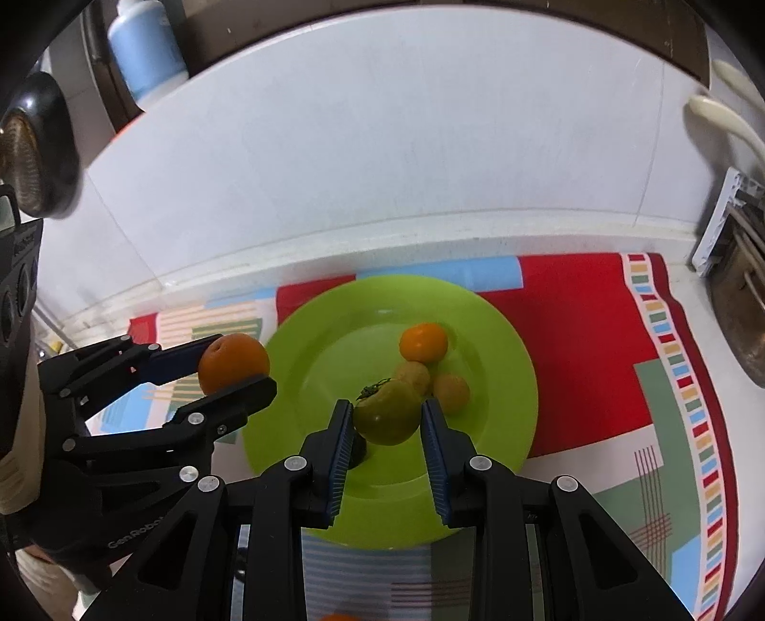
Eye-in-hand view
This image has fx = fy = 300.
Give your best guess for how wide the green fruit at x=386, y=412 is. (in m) 0.026 m
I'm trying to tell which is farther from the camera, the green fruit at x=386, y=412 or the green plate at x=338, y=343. the green plate
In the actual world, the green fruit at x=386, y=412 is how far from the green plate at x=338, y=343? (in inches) 5.6 in
